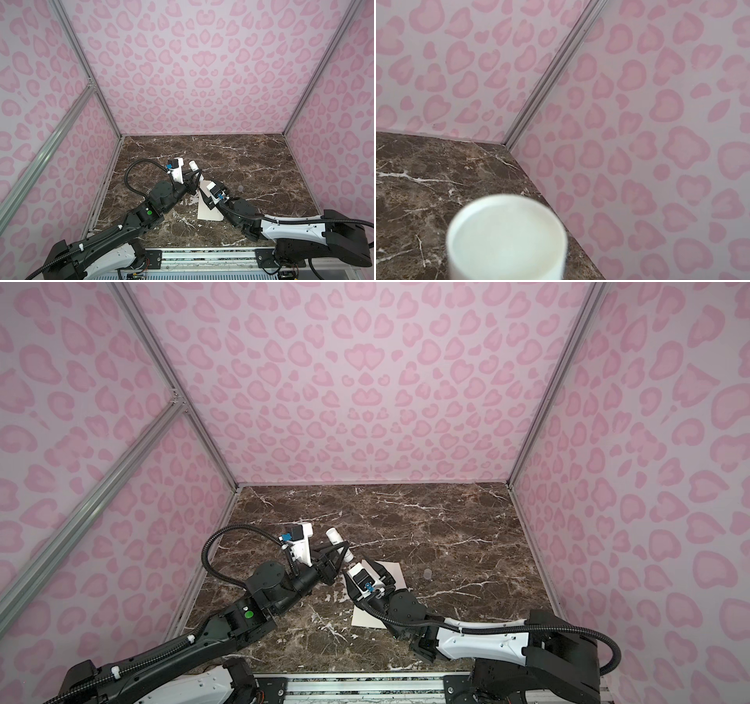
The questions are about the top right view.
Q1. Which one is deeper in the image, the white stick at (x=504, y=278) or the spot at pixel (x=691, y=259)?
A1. Probably the spot at pixel (x=691, y=259).

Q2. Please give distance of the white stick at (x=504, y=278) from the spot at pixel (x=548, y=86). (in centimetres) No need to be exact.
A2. I get 85 cm.

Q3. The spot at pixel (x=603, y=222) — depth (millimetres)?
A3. It's roughly 792 mm from the lens.

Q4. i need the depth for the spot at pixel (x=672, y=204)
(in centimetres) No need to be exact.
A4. Somewhere near 72 cm.

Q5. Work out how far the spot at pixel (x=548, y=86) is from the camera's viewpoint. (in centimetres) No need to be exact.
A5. Somewhere near 88 cm.

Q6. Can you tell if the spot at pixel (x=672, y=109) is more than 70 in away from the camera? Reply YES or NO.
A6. NO

